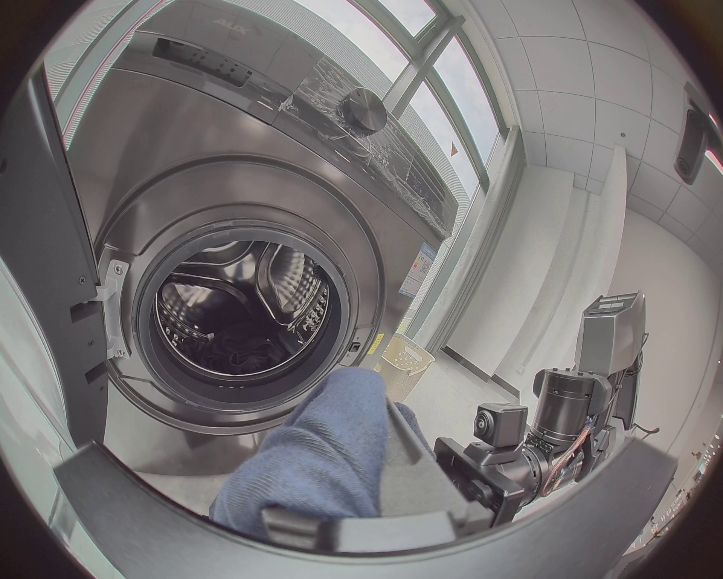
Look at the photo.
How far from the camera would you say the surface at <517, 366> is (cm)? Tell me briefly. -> Maybe 191 centimetres.
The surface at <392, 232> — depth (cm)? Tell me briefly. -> Depth: 30 centimetres.
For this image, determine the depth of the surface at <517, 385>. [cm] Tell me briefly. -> 187 centimetres, roughly.
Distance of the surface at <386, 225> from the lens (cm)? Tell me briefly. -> Somewhere near 29 centimetres.
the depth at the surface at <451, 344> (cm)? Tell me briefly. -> Around 226 centimetres.
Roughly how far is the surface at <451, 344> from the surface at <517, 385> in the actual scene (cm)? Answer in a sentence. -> My estimate is 103 centimetres.
